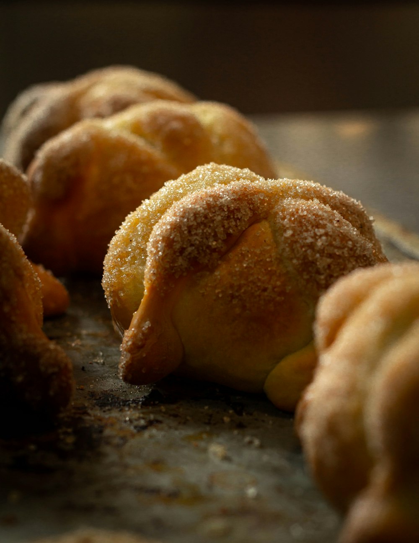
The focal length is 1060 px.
is the baked good near (231, 279) thinner than 21cm across
Return JSON.
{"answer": true}
If I'm looking through this camera, how far away is the baked good near (231, 279), in centimeters? A rough figure will do. Return JSON.
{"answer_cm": 37}
